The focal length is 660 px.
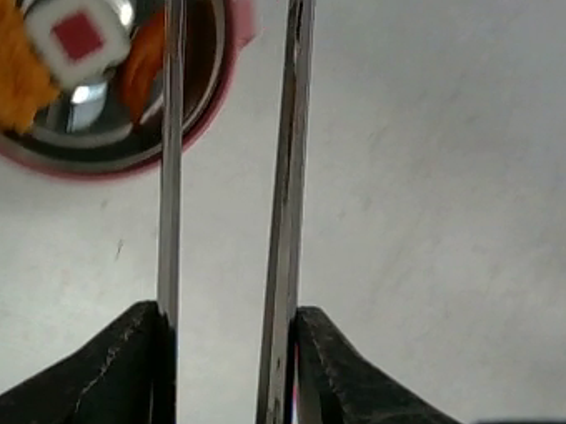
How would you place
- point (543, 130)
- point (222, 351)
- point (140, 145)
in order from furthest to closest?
1. point (543, 130)
2. point (222, 351)
3. point (140, 145)

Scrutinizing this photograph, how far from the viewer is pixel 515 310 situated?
0.509 meters

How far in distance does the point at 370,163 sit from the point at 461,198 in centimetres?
8.1

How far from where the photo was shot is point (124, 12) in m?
0.339

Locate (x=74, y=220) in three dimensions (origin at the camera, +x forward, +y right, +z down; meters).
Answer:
(0.367, -0.119, 0.005)

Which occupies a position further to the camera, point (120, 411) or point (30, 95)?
point (30, 95)

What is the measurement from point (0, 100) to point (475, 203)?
0.325m

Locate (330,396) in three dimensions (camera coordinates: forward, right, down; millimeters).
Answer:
(91, 7, 26)

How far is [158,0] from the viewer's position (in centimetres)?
34.7

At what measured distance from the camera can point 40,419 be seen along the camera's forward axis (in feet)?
0.262

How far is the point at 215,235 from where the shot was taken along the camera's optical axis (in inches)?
15.85

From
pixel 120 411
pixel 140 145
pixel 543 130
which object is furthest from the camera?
pixel 543 130

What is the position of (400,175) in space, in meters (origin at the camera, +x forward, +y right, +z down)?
(0.449, 0.079, -0.024)

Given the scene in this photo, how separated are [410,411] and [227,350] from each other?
0.343m

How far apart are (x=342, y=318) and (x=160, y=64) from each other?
0.210 m

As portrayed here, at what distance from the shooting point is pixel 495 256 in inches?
19.41

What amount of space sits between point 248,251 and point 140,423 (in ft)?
0.957

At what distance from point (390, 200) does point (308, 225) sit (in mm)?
62

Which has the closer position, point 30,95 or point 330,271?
point 30,95

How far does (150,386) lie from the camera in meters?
0.133

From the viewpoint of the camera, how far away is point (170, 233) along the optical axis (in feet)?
1.260

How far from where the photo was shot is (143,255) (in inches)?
15.19

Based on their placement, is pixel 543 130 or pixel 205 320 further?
pixel 543 130
